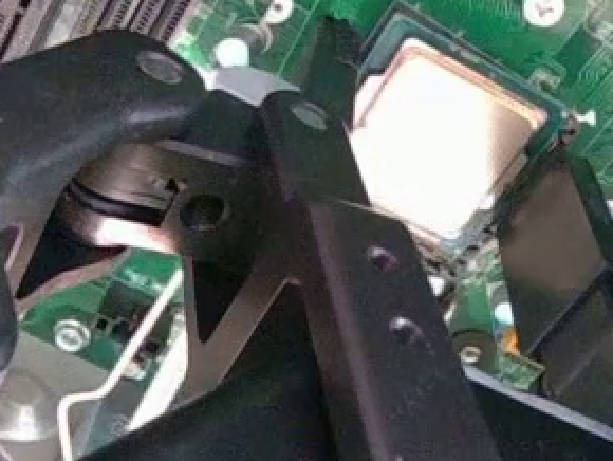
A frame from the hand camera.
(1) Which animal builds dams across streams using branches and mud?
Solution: Beavers build dams across streams using branches and mud.
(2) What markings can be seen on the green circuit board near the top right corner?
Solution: Thin, lighter green lines
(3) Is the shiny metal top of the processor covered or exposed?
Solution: The processor's shiny metal top is exposed.
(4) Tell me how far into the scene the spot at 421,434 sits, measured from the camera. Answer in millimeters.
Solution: ~71 millimeters
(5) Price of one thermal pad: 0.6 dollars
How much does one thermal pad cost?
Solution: One thermal pad costs 0.6 dollars.
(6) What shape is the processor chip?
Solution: The processor chip is roughly square.
